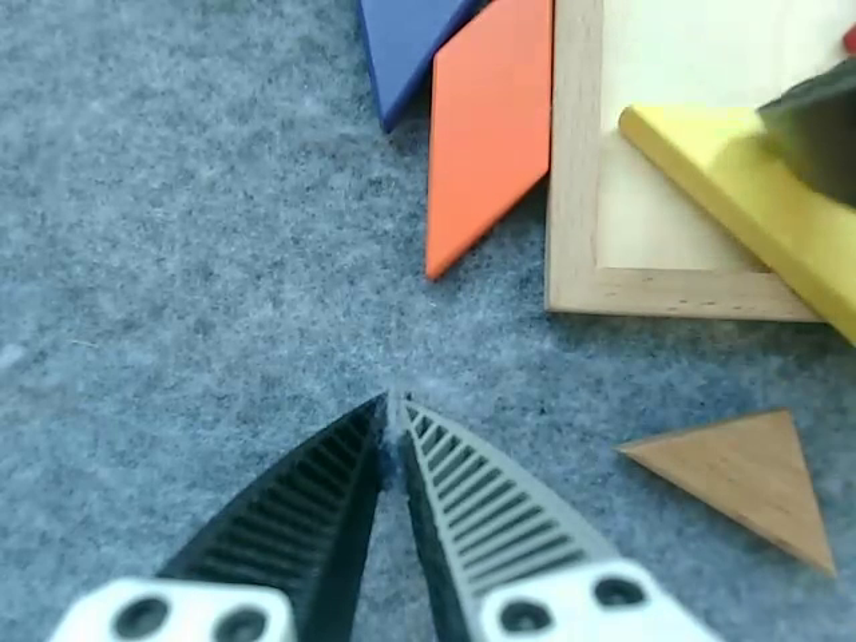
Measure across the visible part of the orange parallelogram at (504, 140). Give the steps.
Real size ≈ 2.4 cm
Edges: (430, 137), (548, 142)
Apparent size = sqrt((548 - 430)^2 + (142 - 137)^2) = 118 px
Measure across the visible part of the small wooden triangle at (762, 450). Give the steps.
Real size ≈ 2.3 cm
Edges: (725, 514), (786, 411)
Apparent size = sqrt((786 - 725)^2 + (514 - 411)^2) = 120 px
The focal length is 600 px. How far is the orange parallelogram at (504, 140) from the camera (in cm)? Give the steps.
Distance from the camera = focal length * real size / apparent size = 600 * 2.4 / 118 = 12.2 cm
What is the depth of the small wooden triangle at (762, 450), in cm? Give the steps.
Distance from the camera = focal length * real size / apparent size = 600 * 2.3 / 120 = 11.5 cm
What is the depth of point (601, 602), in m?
0.069
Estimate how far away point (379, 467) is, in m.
0.114
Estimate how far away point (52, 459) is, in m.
0.134
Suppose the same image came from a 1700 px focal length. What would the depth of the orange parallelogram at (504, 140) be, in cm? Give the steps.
Distance from the camera = focal length * real size / apparent size = 1700 * 2.4 / 118 = 34.6 cm
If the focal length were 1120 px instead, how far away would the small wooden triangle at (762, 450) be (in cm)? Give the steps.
Distance from the camera = focal length * real size / apparent size = 1120 * 2.3 / 120 = 21.5 cm
